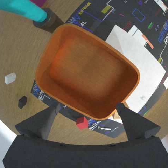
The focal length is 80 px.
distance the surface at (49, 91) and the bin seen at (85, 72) 142mm.
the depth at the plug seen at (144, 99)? 306mm.
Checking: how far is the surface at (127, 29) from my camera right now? 222mm.
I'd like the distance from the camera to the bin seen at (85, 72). 293mm.
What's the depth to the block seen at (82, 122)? 337mm.
